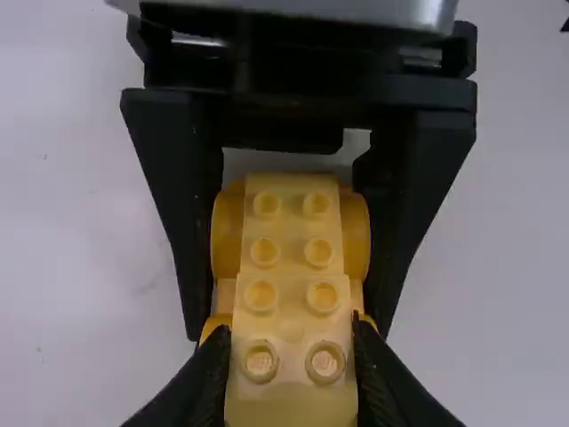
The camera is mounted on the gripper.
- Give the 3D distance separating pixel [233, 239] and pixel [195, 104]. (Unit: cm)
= 4.1
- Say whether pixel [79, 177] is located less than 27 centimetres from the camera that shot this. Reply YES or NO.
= YES
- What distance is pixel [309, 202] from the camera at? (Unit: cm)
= 11.0
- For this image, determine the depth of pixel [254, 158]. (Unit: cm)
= 17.1
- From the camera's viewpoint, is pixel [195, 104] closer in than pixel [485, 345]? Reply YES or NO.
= YES
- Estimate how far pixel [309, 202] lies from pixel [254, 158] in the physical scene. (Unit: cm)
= 7.0
